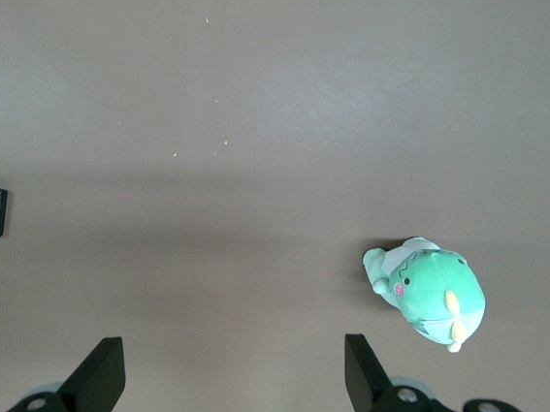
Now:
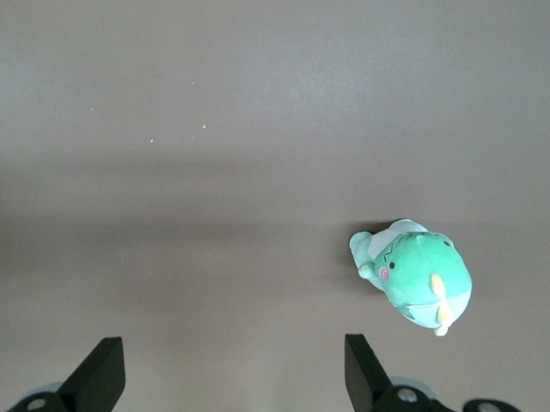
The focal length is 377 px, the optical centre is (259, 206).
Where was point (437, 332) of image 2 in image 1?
[451, 349]
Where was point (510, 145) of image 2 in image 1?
[522, 168]
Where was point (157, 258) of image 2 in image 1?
[175, 268]
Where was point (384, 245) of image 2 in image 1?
[399, 262]
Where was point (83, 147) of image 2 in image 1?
[109, 159]
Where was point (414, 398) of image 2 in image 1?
on the gripper
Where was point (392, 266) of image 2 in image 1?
[407, 282]
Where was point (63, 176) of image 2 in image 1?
[88, 187]
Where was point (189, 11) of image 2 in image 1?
[216, 33]
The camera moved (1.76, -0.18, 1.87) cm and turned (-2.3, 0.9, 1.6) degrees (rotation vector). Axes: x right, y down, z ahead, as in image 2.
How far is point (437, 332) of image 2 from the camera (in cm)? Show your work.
In image 1: (451, 349)
Lens distortion: small
Corrected for the turn = (451, 349) rotated by (2.3, -0.9, -1.6) degrees = (445, 326)
Disparity in x = 445 - 437 = 8 px, too small to triangulate
Depth: about 44.2 cm
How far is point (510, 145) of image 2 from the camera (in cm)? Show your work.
In image 1: (522, 168)
Lens distortion: small
Corrected for the turn = (522, 168) rotated by (2.3, -0.9, -1.6) degrees = (513, 146)
Disparity in x = 513 - 510 = 3 px, too small to triangulate
Depth: about 54.9 cm
